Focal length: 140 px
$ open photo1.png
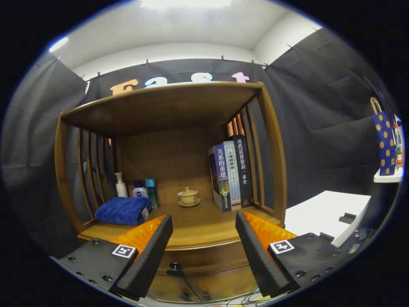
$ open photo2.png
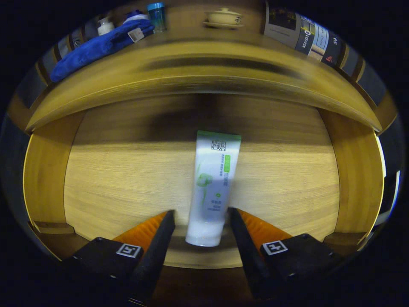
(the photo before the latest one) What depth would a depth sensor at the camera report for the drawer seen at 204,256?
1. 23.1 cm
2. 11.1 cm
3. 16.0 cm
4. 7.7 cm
1
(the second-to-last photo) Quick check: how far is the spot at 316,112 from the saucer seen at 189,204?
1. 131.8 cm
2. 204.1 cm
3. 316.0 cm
1
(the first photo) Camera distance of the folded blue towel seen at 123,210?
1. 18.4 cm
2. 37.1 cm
2
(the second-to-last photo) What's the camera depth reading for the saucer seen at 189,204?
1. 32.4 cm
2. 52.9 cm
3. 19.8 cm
2
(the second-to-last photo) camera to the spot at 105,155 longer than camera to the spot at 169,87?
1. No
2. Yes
2
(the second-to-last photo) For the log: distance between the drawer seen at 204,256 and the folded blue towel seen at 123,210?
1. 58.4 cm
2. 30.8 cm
2
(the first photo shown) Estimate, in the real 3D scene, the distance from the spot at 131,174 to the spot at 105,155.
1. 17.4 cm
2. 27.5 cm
1
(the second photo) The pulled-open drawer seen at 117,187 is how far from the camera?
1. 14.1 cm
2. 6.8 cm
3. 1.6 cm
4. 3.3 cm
1
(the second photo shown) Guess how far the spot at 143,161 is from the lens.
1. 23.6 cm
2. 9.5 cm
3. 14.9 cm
3
